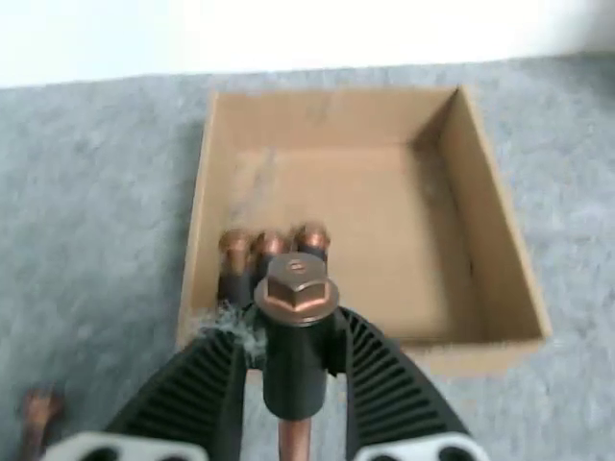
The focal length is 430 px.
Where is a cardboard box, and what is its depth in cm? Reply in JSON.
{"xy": [391, 165], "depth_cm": 31.5}
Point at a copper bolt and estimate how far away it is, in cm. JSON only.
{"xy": [293, 434], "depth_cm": 12.5}
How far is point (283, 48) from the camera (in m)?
0.36
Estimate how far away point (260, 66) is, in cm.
36.7
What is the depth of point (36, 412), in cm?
21.0
